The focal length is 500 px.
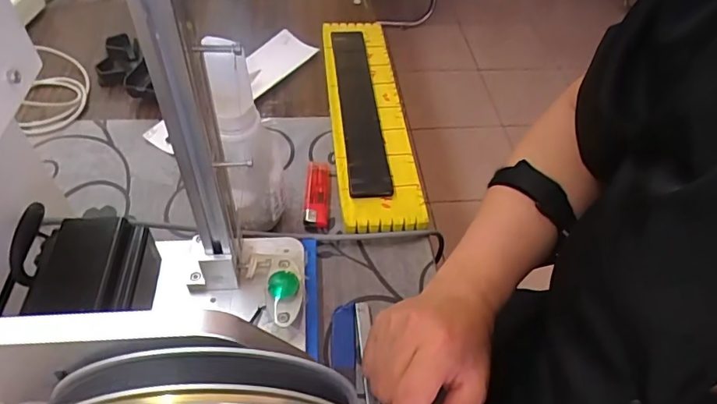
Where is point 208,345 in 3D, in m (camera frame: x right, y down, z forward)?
(-0.052, 0.050, 0.173)

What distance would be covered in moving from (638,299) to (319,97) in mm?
414

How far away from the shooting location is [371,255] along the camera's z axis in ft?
1.473

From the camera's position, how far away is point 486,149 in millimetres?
1550

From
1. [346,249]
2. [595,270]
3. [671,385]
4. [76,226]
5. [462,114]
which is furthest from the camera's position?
[462,114]

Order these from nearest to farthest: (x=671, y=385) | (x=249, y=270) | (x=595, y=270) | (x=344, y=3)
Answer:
(x=671, y=385), (x=595, y=270), (x=249, y=270), (x=344, y=3)

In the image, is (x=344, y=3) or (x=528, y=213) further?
(x=344, y=3)

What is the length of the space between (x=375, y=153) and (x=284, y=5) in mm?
355

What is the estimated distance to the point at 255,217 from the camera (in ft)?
1.401

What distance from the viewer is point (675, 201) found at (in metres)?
0.243

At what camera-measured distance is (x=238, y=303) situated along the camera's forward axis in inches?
15.42

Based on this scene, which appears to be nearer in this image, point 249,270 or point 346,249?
point 249,270

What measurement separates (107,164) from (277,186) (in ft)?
0.655

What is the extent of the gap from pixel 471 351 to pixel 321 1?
59.7 centimetres

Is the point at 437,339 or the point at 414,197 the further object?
the point at 414,197

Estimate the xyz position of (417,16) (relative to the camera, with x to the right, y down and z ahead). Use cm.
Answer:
(20.2, -63.6, 171.6)

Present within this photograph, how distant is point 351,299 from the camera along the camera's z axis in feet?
1.370

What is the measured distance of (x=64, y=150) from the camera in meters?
0.507

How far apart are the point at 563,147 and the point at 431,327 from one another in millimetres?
206

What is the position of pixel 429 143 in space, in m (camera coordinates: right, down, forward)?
(0.205, -0.171, 1.452)

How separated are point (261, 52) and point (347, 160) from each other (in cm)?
19.6

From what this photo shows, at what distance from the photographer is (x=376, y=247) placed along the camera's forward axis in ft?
1.497

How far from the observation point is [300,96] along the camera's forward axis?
1.894 ft
